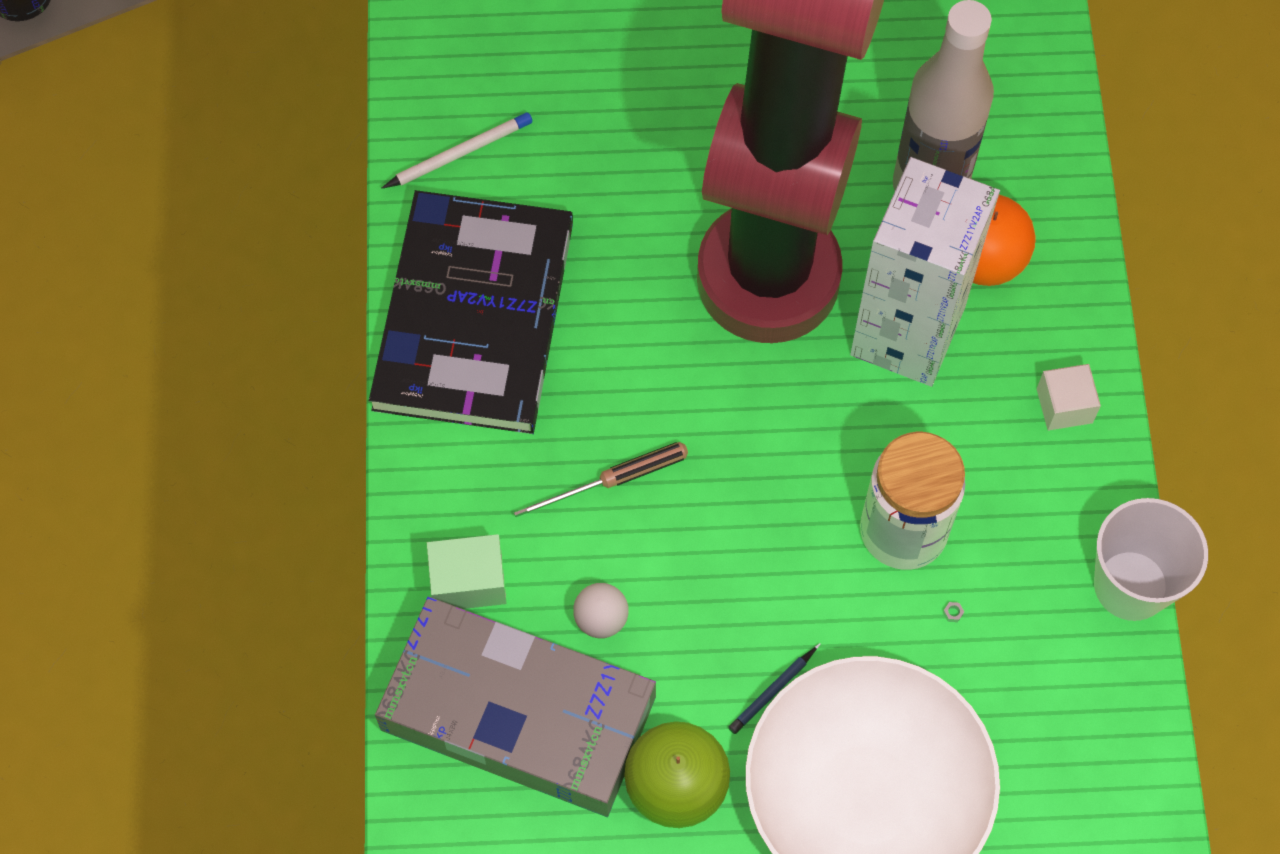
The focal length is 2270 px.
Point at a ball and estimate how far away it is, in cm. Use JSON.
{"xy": [600, 610], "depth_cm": 161.0}
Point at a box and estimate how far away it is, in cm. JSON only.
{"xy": [922, 270], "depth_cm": 156.9}
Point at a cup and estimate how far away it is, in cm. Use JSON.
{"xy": [1147, 558], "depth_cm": 166.3}
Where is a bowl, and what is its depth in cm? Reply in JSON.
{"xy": [872, 764], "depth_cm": 160.2}
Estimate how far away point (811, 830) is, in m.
1.582
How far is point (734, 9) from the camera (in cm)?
140.9
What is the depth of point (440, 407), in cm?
169.3
